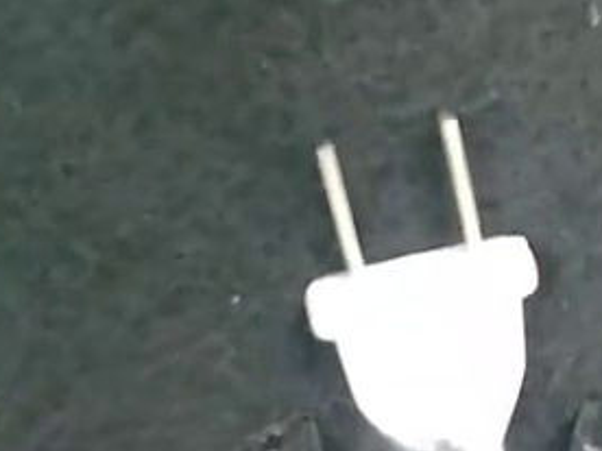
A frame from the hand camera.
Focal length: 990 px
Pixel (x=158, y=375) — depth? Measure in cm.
Roughly 11.4 cm
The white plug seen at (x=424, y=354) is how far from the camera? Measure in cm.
Roughly 10.7 cm
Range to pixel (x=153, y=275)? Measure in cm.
Roughly 11.2 cm
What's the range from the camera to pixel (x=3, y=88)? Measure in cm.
Roughly 10.8 cm
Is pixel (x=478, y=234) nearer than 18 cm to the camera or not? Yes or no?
Yes
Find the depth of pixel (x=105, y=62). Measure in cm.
Roughly 10.7 cm
